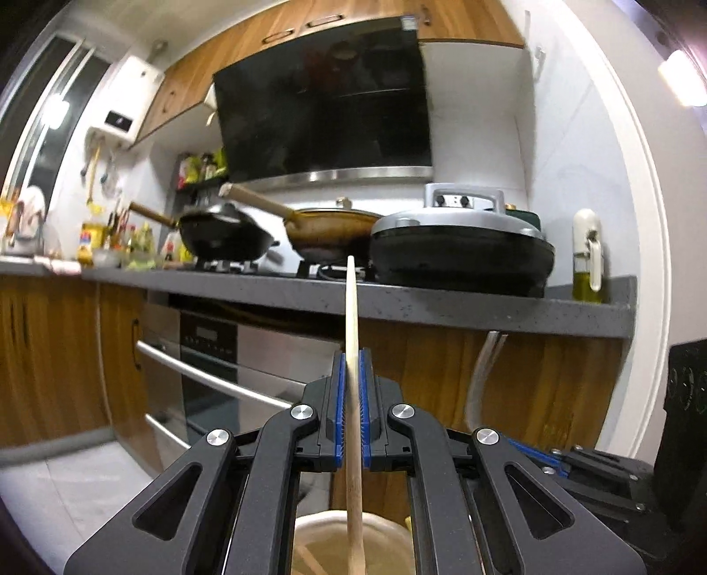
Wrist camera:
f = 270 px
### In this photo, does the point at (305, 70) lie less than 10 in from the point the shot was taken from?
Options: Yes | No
No

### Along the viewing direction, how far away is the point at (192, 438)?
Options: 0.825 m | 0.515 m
0.515 m

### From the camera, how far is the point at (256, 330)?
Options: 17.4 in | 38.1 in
17.4 in

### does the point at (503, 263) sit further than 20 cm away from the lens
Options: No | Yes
Yes

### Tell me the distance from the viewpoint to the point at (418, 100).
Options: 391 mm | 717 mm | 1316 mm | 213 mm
717 mm

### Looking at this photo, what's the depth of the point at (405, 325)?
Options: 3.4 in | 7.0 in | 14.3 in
14.3 in

